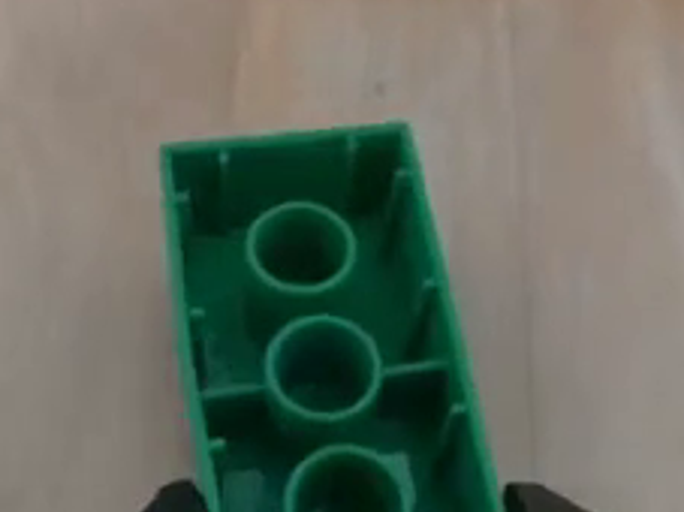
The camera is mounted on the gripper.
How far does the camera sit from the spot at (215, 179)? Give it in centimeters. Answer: Approx. 12.1 cm.
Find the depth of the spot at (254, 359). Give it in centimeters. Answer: Approx. 11.5 cm.
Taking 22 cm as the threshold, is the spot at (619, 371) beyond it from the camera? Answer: No.
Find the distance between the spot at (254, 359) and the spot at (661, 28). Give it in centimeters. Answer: Approx. 10.6 cm.
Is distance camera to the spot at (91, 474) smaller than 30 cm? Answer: Yes.
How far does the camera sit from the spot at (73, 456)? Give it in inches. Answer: Approx. 4.8 in.
